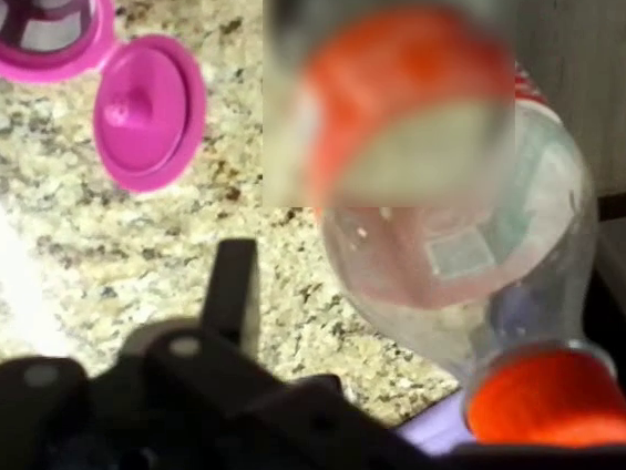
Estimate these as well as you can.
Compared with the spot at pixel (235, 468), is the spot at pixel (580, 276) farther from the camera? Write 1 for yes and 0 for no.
1
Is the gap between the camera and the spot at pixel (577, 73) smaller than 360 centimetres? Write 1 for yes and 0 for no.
1
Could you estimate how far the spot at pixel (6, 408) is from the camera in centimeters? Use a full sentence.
In camera coordinates, the spot at pixel (6, 408) has a depth of 10.2 centimetres.
